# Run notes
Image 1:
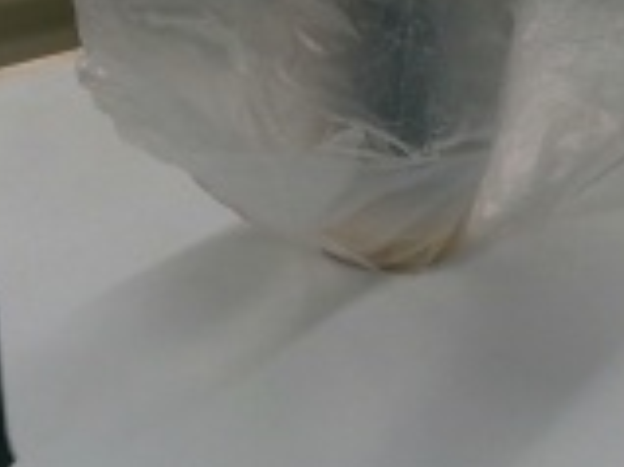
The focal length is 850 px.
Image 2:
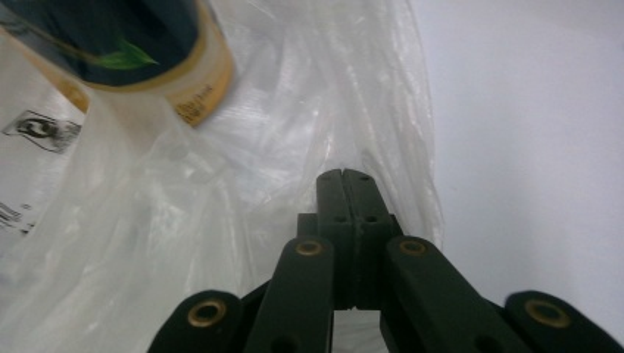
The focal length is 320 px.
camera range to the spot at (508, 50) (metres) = 0.138
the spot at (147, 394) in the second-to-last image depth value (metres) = 0.250
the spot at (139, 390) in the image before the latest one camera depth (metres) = 0.252
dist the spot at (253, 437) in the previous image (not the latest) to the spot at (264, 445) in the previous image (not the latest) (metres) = 0.005
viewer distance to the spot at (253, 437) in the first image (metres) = 0.235
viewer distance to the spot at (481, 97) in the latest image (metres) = 0.135
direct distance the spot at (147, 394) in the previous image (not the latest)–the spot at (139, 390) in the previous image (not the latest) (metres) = 0.004
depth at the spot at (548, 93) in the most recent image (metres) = 0.131
